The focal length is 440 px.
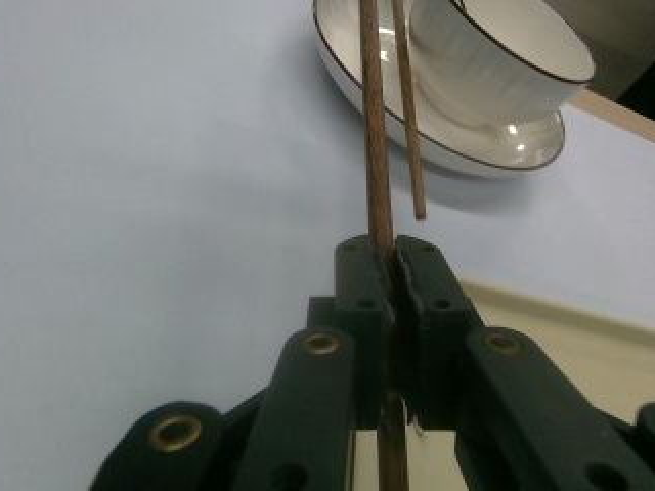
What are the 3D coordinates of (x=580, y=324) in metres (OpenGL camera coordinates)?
(0.128, -0.040, -0.221)

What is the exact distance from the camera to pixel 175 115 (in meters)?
0.207

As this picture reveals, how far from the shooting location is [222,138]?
21.0 centimetres

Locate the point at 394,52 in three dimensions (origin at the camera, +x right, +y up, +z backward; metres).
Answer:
(0.045, 0.131, -0.297)

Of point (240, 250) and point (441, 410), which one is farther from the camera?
point (240, 250)

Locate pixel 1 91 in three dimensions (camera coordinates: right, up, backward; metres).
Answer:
(-0.131, 0.062, -0.179)

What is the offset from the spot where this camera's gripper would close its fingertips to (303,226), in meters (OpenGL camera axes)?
(-0.024, 0.015, -0.087)

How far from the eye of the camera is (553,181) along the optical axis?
30.4 centimetres

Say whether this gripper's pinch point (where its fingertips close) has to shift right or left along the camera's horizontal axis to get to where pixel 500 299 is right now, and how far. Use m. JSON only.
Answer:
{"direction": "right", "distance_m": 0.068}

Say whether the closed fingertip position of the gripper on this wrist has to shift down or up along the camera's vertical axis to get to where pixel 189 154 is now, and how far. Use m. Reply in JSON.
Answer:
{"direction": "up", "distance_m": 0.047}

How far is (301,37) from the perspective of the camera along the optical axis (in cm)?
28.6

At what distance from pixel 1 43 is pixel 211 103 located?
8.9 cm

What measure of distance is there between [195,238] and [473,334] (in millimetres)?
130

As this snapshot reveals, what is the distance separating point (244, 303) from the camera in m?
0.168

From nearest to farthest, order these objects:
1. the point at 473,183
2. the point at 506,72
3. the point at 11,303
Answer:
the point at 11,303 → the point at 506,72 → the point at 473,183

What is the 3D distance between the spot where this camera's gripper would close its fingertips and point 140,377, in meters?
0.085

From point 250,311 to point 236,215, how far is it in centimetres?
4.5

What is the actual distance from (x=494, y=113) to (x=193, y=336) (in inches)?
7.89

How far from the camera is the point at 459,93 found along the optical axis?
0.807 ft

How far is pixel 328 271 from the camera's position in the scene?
0.191m

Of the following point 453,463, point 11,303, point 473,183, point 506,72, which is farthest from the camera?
point 473,183

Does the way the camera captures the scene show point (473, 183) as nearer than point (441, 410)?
No

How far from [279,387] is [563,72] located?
289 millimetres

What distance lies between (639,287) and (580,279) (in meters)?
0.053

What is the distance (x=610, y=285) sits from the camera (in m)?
0.262

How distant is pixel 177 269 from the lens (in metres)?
0.166

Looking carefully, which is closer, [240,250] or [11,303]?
[11,303]
